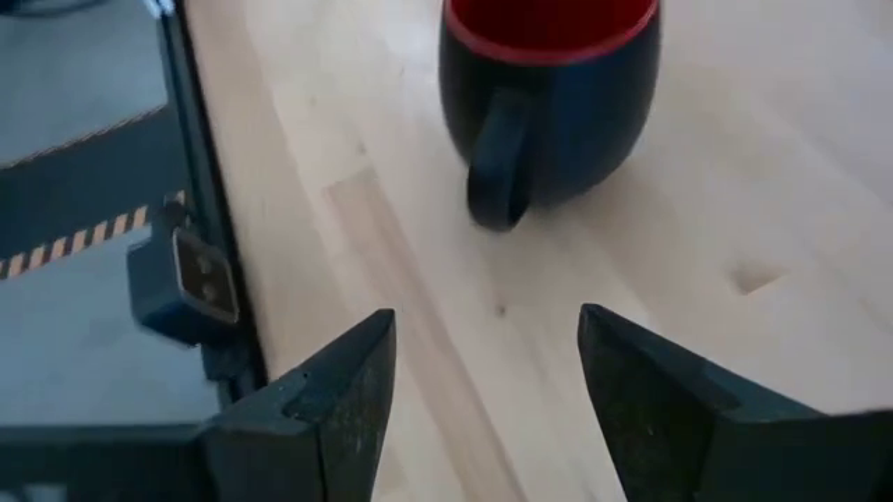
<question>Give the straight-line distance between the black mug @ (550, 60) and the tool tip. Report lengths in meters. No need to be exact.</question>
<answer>0.11 metres away.</answer>
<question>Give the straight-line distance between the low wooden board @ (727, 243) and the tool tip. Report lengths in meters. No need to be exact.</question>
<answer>0.19 metres away.</answer>
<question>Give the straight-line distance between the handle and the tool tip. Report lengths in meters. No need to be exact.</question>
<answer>0.09 metres away.</answer>
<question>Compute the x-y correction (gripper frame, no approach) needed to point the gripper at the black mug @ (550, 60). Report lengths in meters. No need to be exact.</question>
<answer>Move the gripper 0.03 metres right and 0.06 metres up.</answer>
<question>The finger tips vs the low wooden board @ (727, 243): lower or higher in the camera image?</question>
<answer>In the camera image, the finger tips appear lower than the low wooden board @ (727, 243).</answer>
